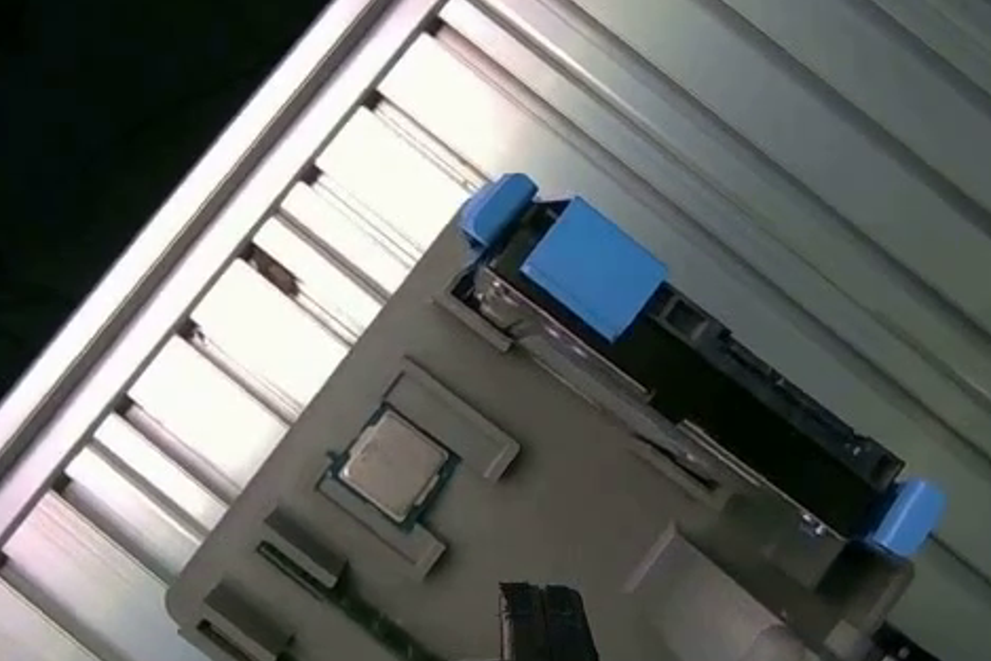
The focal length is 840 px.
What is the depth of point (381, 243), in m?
0.339
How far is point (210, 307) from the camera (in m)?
0.337
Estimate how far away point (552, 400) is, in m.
0.329
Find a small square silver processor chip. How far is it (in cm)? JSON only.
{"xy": [394, 461], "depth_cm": 31.9}
